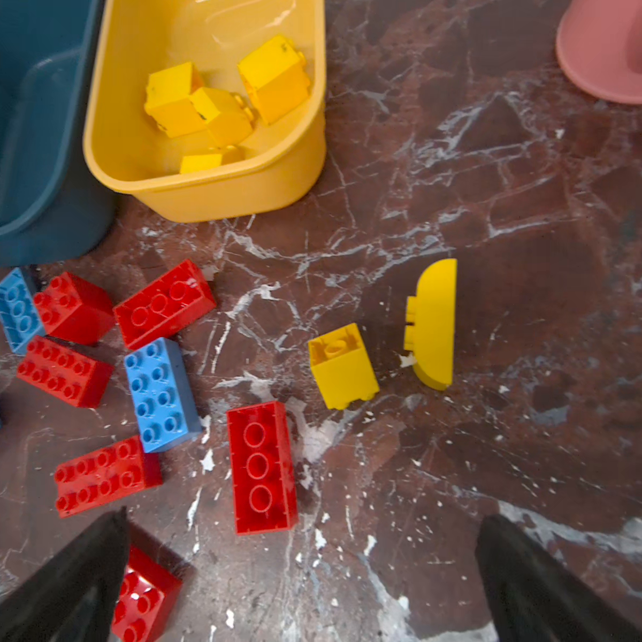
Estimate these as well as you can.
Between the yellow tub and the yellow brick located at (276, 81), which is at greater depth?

The yellow tub.

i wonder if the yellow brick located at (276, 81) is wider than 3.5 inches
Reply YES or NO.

NO.

